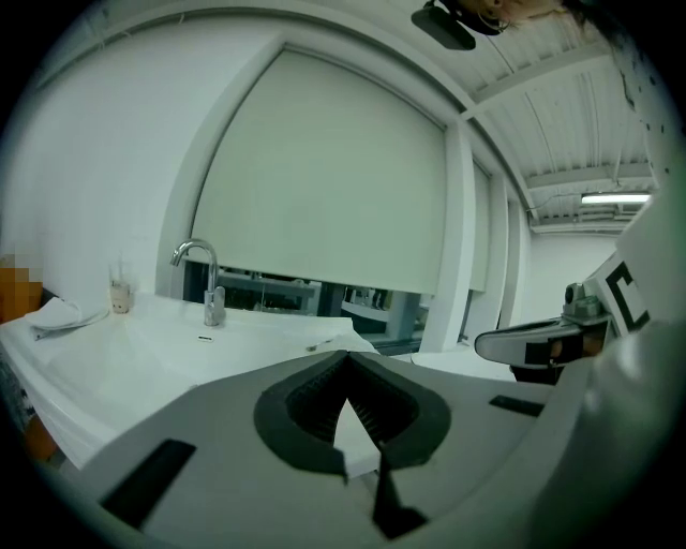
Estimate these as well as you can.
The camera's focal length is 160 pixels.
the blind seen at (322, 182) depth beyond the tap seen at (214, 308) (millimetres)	370
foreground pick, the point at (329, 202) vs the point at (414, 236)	point at (329, 202)
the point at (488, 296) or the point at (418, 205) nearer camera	point at (418, 205)
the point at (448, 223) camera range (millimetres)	1119
